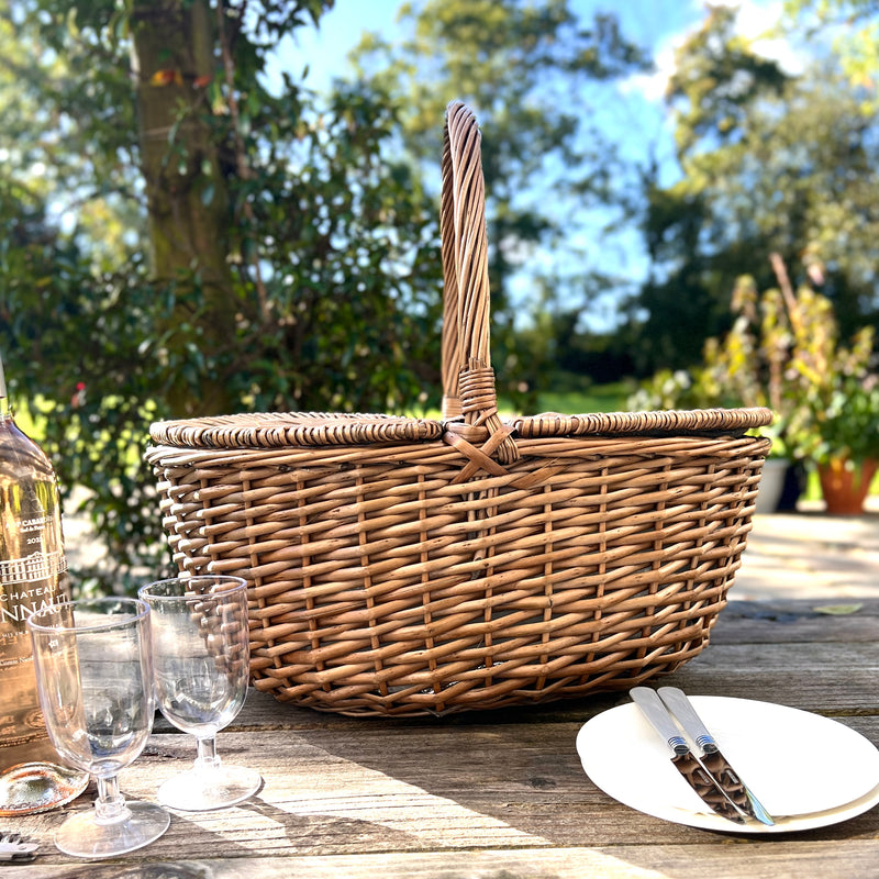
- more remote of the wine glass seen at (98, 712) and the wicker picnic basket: the wicker picnic basket
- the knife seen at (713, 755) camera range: 77 cm
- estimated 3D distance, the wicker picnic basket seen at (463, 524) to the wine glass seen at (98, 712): 25 cm
